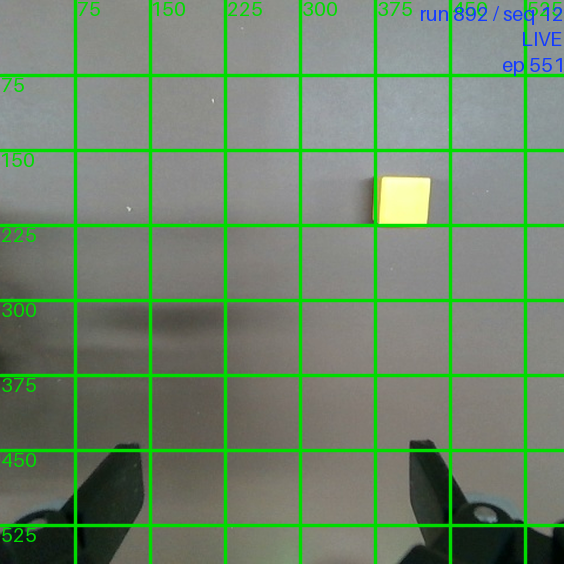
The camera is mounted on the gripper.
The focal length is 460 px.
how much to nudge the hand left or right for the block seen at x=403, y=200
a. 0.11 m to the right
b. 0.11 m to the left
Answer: a. 0.11 m to the right
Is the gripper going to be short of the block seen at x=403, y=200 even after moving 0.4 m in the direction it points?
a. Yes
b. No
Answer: b. No
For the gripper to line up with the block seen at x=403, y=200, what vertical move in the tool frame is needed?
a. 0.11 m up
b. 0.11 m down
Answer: a. 0.11 m up
